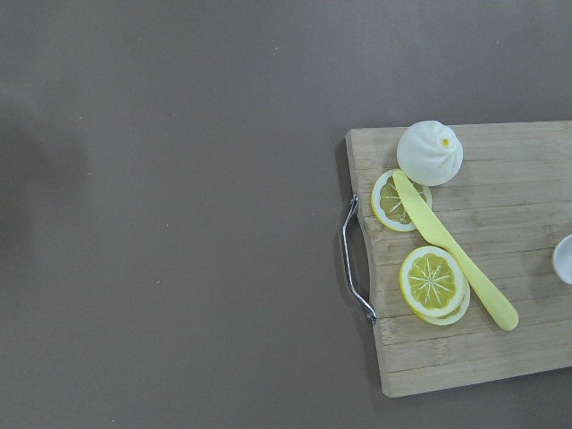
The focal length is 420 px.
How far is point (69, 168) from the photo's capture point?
1.160 ft

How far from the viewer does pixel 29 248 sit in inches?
13.19

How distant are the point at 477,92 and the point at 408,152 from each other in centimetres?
14.3

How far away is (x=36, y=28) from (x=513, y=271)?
0.49 metres

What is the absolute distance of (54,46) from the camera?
0.37 metres

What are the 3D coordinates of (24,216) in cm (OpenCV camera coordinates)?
(-21.4, 0.0, 34.0)

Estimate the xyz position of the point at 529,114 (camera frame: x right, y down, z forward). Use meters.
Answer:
(0.261, -0.110, 0.445)

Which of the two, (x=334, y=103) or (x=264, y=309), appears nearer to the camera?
(x=264, y=309)

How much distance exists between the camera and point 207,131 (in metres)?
0.38

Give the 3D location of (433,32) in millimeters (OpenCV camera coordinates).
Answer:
(159, -199, 447)

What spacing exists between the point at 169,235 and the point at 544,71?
44.0cm

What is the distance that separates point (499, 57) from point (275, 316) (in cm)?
36.9

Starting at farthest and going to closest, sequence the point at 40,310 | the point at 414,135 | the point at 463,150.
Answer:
the point at 463,150 > the point at 414,135 > the point at 40,310

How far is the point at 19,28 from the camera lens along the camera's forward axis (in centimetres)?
37.2

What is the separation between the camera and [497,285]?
1.251 feet

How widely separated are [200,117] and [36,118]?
139 millimetres

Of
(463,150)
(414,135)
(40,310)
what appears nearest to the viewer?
(40,310)

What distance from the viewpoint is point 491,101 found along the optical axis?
0.44m

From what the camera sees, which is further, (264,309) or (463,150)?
(463,150)

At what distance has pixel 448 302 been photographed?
35.1 centimetres

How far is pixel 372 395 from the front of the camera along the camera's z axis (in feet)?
1.17

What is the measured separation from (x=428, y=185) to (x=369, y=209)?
0.06 meters
